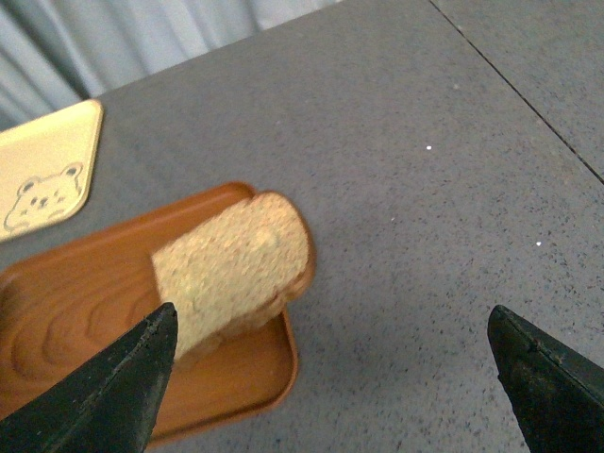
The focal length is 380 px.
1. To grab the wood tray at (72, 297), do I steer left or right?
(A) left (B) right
A
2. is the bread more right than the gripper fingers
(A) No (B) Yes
A
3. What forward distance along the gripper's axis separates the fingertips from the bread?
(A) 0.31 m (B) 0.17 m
B
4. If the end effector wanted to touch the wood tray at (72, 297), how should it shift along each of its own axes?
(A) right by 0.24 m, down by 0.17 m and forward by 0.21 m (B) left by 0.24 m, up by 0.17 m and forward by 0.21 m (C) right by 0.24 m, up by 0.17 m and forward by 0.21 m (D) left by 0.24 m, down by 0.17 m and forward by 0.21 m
D
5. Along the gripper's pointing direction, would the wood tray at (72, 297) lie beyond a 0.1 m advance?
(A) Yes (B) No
A
